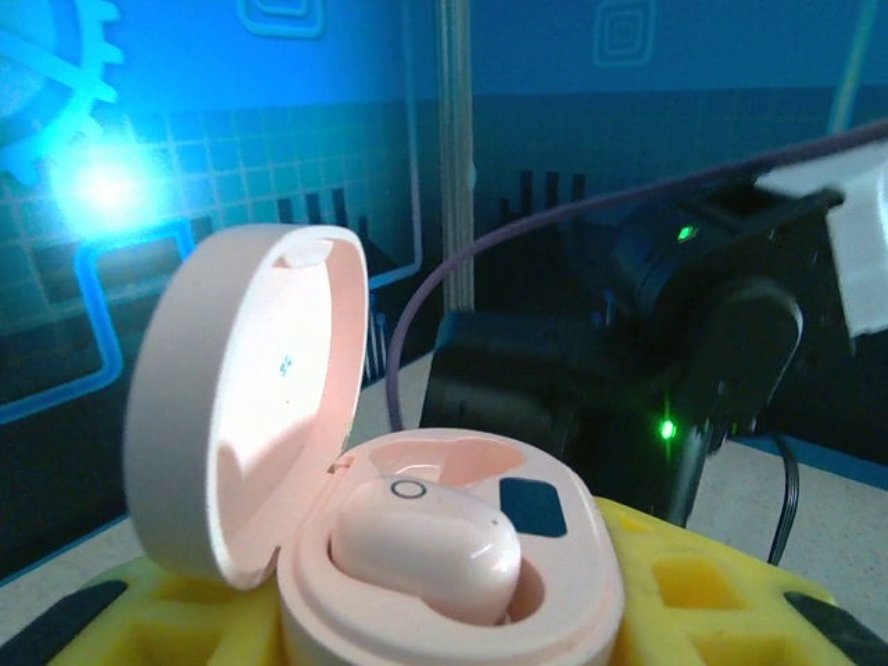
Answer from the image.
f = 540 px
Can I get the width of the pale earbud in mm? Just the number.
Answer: 13
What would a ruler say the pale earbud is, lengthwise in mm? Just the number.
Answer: 21
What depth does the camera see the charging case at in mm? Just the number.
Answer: 65
